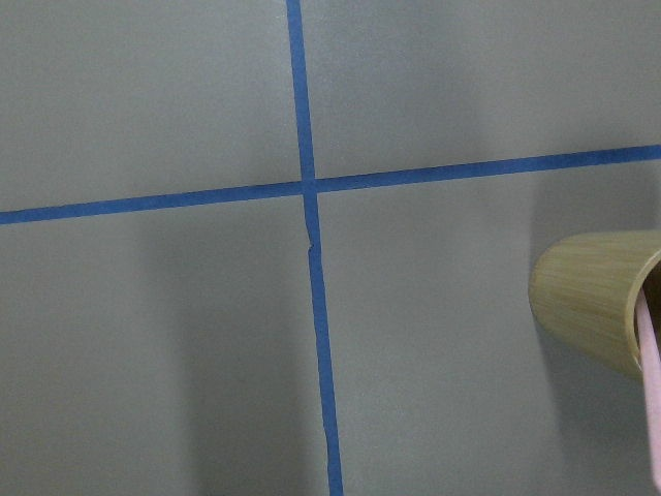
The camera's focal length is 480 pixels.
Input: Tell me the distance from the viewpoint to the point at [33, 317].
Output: Depth: 14.2 in.
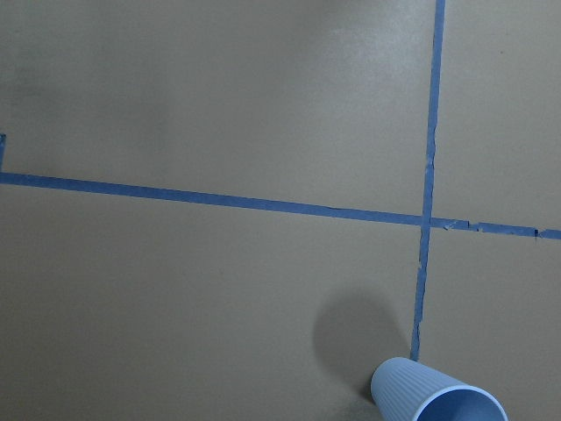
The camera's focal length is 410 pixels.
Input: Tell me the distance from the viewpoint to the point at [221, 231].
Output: Depth: 14.9 in.
